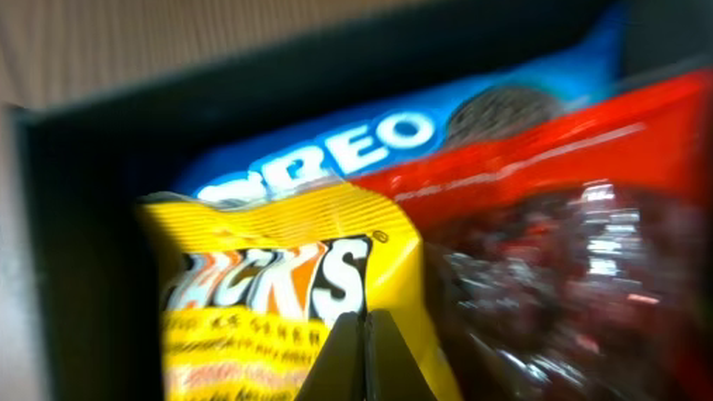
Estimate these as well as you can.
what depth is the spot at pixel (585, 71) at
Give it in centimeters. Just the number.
13.7
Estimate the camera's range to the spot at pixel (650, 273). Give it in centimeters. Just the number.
11.3
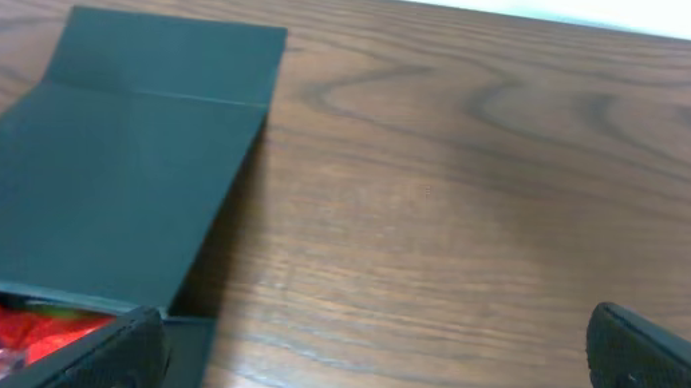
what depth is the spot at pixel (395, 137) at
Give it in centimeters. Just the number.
34.3
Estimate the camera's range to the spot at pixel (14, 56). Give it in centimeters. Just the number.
39.3
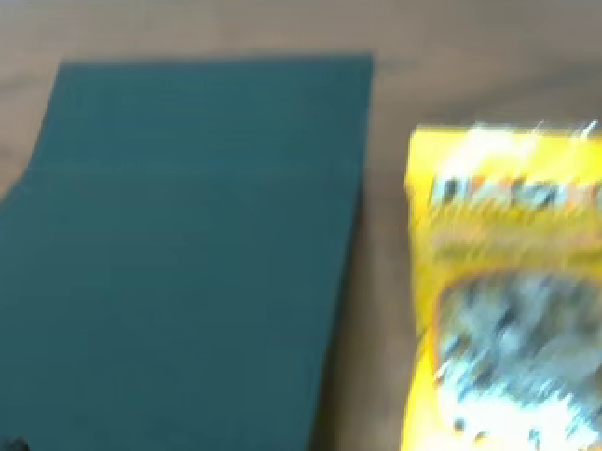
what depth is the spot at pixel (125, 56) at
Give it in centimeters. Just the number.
39.1
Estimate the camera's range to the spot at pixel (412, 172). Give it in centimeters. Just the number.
29.9
